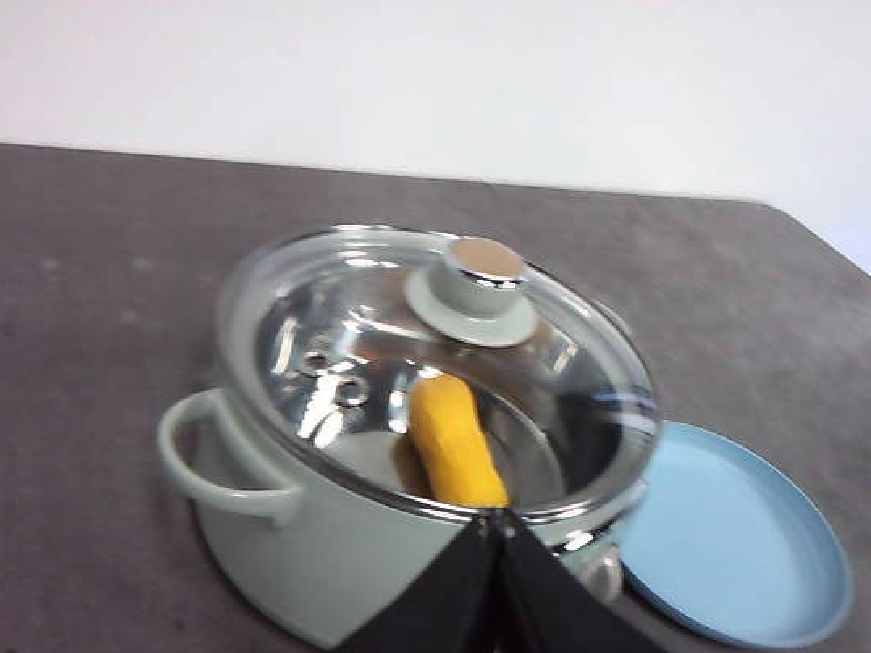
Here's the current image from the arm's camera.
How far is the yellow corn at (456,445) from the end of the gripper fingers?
approx 11.3 in
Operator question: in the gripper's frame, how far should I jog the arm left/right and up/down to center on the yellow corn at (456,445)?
0.9 in left, 4.3 in down
